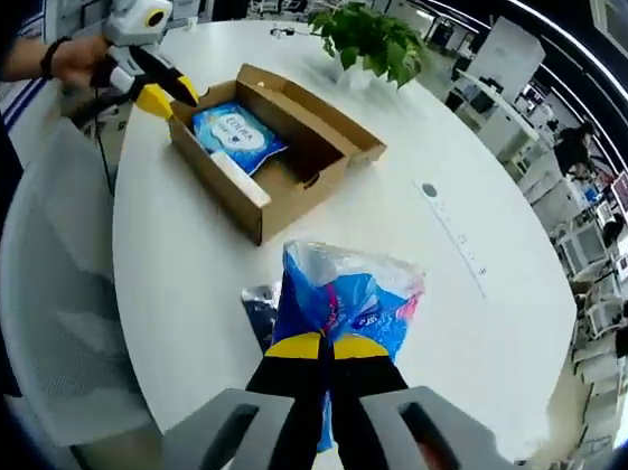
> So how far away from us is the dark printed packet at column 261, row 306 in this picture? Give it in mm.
approx. 274 mm
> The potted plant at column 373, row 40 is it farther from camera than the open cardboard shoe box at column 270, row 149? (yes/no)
yes
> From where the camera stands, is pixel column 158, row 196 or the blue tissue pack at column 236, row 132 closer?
pixel column 158, row 196
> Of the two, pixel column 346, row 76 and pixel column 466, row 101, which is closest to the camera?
pixel column 346, row 76
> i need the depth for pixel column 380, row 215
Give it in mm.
approx. 394 mm
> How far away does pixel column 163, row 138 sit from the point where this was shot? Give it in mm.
approx. 374 mm
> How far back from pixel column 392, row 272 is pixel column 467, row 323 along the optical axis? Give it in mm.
approx. 204 mm
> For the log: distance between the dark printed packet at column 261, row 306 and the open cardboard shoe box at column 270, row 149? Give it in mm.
approx. 247 mm
